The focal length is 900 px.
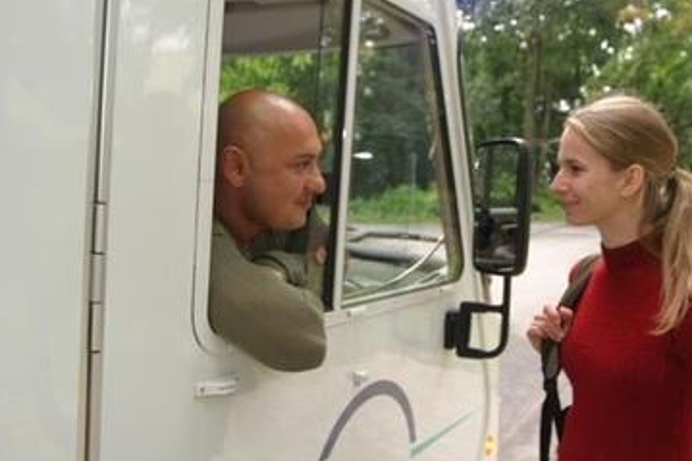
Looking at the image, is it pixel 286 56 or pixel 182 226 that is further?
pixel 286 56

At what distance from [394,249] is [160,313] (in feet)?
3.58

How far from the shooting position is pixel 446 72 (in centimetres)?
263

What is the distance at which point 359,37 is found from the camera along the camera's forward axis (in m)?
2.11

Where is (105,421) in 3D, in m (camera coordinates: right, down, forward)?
(-0.36, 0.28, 1.36)

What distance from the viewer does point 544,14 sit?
26.1m

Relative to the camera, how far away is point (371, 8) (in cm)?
214

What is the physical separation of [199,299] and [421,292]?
1.02m

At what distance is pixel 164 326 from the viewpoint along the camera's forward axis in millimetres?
1477

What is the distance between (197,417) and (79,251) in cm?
41

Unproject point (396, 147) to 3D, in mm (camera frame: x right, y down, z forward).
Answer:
(137, -226, 2446)

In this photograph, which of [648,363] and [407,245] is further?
[407,245]

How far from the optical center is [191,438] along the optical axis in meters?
1.56

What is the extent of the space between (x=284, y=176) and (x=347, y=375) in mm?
511

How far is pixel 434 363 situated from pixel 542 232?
18.2 m

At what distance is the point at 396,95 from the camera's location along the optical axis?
2423 millimetres

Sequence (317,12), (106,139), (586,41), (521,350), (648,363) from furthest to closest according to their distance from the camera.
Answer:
(586,41), (521,350), (317,12), (648,363), (106,139)

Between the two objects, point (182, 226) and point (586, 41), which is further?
point (586, 41)

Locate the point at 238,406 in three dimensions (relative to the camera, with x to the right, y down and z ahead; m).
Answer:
(-0.20, 0.32, 1.67)

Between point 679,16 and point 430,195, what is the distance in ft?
63.8

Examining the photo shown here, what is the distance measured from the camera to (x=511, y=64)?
2851 centimetres

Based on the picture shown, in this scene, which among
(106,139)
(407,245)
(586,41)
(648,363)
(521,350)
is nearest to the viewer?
(106,139)

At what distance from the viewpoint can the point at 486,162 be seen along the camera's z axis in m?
2.52
